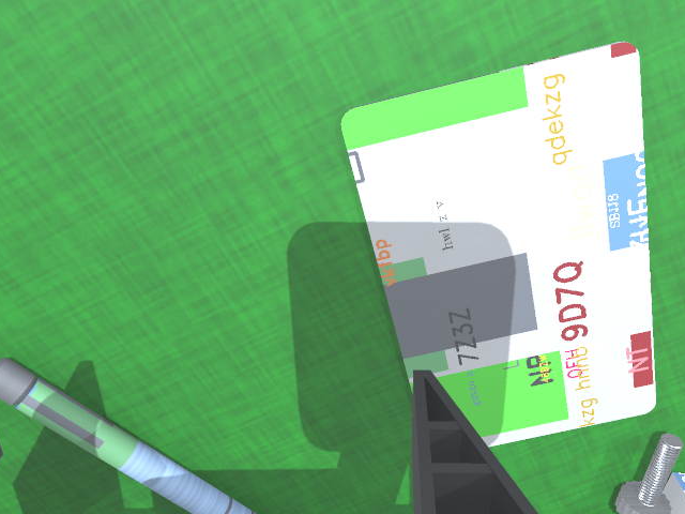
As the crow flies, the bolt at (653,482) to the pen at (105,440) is 12.5 centimetres.
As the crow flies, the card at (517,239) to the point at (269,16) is 6.2 centimetres.
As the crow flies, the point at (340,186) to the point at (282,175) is 1.1 centimetres.
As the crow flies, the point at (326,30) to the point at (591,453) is 11.5 centimetres.
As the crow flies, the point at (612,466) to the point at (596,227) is 6.7 centimetres.
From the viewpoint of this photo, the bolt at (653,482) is 15.1 centimetres away.
